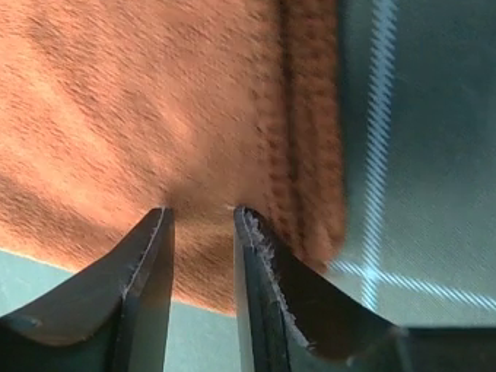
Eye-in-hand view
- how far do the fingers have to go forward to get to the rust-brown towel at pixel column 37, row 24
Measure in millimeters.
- 36 millimeters
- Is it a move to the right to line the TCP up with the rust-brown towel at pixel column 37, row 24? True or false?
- false
